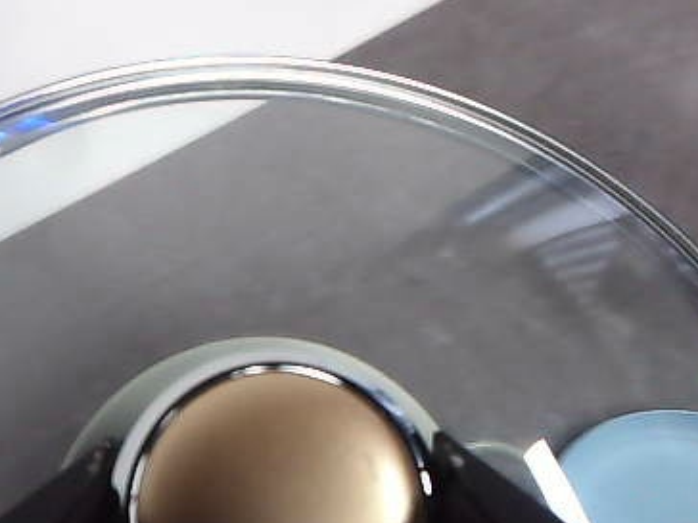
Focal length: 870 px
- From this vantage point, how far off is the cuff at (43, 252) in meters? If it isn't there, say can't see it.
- can't see it
